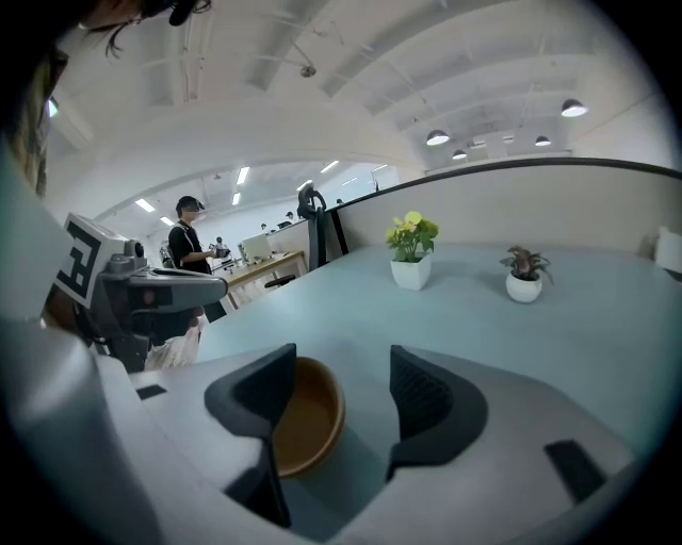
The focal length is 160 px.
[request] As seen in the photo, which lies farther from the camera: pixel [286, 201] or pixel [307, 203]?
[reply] Pixel [286, 201]
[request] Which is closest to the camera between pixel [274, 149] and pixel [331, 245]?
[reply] Pixel [331, 245]
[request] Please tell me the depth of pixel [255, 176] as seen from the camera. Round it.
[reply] Approx. 3.8 metres
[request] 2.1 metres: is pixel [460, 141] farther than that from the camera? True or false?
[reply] True
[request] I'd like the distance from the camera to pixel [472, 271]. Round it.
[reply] Approx. 0.3 metres
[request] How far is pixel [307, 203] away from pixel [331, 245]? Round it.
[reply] Approx. 0.4 metres
